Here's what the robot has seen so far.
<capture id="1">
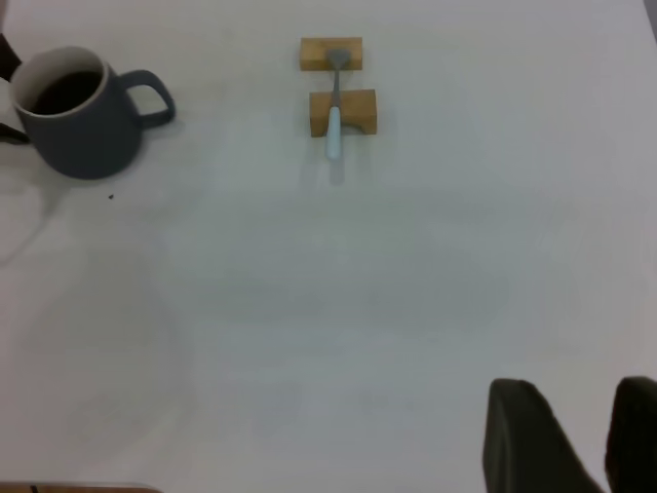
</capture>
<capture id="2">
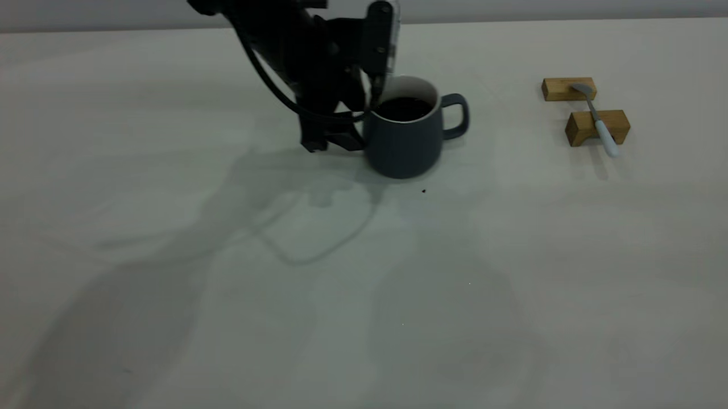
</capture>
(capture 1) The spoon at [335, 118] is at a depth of 21.1 in.
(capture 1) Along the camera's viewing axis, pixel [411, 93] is 23.7 in out.
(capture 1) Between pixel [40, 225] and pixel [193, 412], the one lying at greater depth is pixel [40, 225].
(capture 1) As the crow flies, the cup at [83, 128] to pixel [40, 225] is 4.0 in.
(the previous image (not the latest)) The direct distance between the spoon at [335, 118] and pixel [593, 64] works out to 10.7 in.
